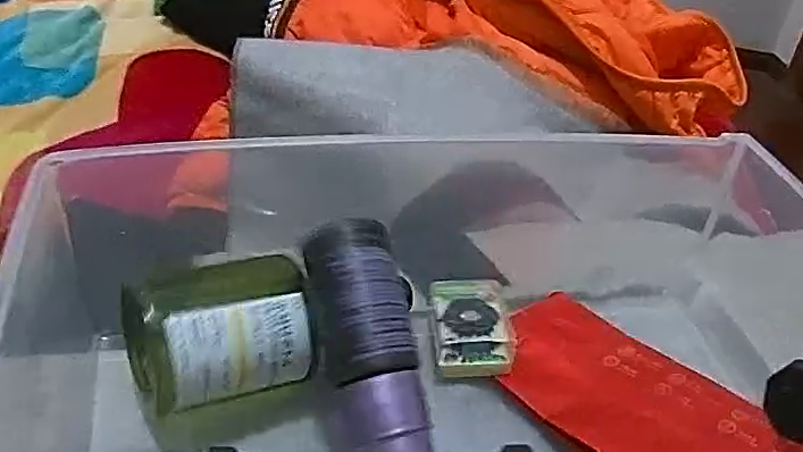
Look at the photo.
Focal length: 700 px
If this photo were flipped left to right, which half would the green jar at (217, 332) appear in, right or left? Right
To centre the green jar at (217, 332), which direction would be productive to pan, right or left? Left
